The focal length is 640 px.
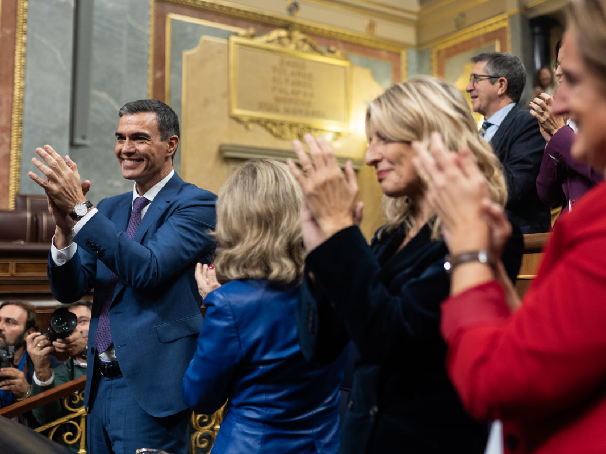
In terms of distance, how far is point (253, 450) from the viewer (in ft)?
4.79

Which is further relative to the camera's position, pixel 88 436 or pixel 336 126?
pixel 336 126

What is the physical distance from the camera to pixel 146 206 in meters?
2.21

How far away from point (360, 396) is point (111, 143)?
6373mm

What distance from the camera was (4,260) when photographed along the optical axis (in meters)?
4.21

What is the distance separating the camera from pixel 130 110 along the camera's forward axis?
229 cm

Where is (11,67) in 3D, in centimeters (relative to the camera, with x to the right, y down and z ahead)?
(-301, -165, 659)

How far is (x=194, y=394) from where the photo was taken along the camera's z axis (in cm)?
149

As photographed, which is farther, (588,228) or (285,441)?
(285,441)

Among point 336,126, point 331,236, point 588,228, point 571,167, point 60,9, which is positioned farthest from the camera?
point 336,126

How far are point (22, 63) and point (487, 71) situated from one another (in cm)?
515

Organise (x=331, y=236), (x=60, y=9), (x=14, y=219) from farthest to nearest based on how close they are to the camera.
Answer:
(x=60, y=9) > (x=14, y=219) > (x=331, y=236)

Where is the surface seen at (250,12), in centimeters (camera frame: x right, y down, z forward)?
(-68, -281, 832)

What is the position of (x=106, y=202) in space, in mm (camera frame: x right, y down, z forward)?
(-723, -89, 2343)

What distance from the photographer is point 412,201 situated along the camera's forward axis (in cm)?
132

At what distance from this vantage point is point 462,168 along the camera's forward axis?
89cm

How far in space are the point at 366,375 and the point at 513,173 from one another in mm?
1766

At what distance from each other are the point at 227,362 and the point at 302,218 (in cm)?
45

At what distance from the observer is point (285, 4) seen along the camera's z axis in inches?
339

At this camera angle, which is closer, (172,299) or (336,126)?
(172,299)

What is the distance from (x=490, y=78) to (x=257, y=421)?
7.80 feet

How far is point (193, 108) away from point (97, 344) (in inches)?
241

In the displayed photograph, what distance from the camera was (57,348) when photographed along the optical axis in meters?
2.69
